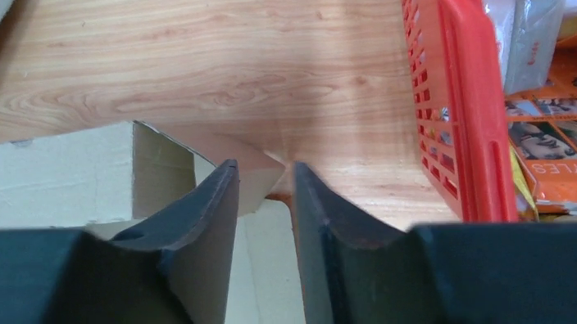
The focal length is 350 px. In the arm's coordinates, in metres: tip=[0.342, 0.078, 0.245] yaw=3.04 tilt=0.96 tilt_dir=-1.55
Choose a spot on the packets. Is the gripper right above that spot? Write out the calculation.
Packets: pixel (527, 46)
Where the gripper would land: (304, 157)
Error right in the picture ~ 0.162 m
Error up in the picture ~ 0.076 m
Picture right, in the arm's axes = (cos(yaw), sin(yaw)) = (cos(3.04), sin(3.04)) = (-0.995, 0.101)
Picture up, in the arm's axes = (-sin(yaw), cos(yaw)) = (-0.101, -0.995)
Move = error right * picture right + error up * picture up = 0.162 * (-0.995, 0.101) + 0.076 * (-0.101, -0.995) = (-0.169, -0.059) m
New position = tip + move = (0.342, 0.078) + (-0.169, -0.059) = (0.173, 0.019) m
Length of the move = sqrt((-0.169)**2 + (-0.059)**2) = 0.179 m
Lined up (within 0.02 m)? 0.179 >= 0.02, so no
